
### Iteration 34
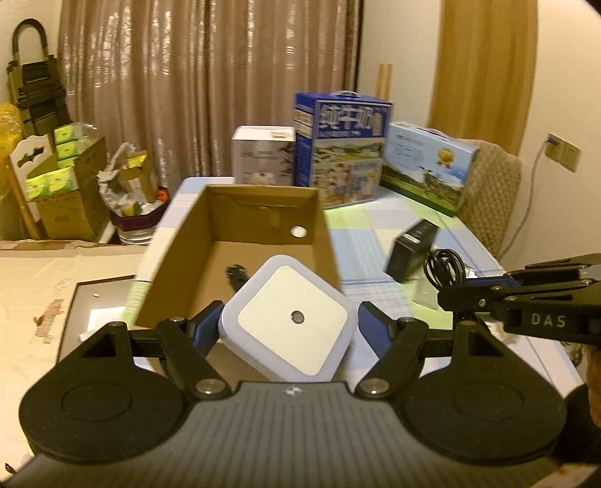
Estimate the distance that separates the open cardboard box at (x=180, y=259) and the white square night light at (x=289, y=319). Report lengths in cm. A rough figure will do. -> 29 cm

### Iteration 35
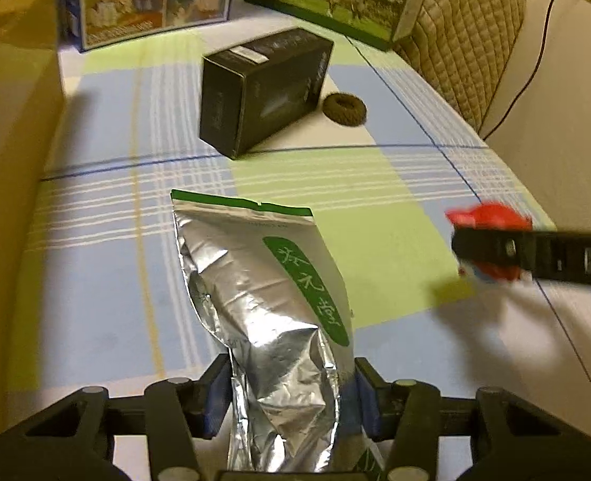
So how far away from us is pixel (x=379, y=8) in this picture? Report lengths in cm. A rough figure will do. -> 50 cm
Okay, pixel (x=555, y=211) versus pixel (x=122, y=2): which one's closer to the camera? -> pixel (x=122, y=2)
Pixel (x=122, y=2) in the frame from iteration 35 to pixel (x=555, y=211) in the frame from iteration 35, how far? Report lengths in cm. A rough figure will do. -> 96 cm
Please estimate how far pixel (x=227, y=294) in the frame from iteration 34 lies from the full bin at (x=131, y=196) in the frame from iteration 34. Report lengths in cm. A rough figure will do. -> 87 cm
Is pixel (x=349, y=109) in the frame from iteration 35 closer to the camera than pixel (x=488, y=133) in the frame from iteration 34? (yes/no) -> yes
